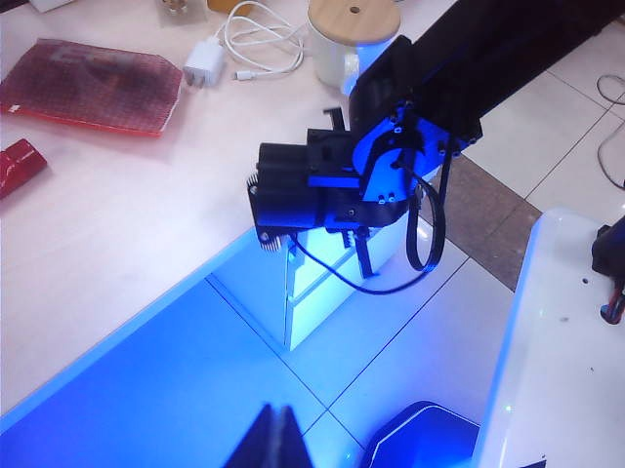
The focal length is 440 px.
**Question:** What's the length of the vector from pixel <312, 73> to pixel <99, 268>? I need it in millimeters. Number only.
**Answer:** 340

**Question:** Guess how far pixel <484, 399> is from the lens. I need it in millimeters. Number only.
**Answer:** 1171

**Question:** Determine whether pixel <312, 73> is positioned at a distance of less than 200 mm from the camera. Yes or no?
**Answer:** no

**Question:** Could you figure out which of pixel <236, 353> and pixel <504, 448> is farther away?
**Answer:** pixel <236, 353>

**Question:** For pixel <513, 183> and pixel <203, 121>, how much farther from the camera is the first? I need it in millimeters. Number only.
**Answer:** 1082

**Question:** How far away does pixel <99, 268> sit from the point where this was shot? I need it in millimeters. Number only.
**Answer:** 409

